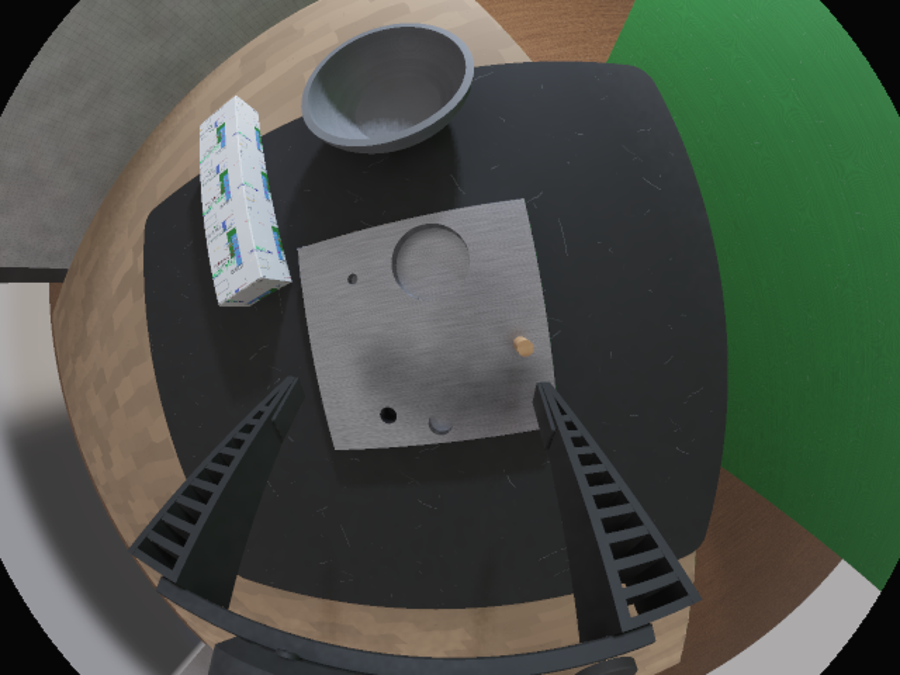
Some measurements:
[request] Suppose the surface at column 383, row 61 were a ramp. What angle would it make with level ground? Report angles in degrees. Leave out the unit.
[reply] 55
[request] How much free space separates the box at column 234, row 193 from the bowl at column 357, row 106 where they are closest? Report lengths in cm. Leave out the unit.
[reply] 6
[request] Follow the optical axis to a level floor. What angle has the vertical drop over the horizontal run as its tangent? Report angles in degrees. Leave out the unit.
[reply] 83
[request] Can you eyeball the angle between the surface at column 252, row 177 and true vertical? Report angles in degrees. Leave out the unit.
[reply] 0
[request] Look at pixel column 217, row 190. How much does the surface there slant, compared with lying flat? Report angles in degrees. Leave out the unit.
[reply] 0
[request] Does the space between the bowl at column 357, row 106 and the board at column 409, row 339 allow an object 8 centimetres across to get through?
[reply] no
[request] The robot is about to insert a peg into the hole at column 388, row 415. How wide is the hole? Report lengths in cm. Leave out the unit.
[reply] 1
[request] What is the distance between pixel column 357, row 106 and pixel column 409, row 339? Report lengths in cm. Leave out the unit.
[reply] 17
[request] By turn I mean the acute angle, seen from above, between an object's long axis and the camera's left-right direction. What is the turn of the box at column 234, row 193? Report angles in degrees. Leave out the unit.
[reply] 69
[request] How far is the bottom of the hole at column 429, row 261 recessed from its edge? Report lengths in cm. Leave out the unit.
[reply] 1
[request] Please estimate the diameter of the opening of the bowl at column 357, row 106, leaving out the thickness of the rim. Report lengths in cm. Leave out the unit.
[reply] 10
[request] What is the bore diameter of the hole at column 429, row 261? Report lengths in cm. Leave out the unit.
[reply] 4
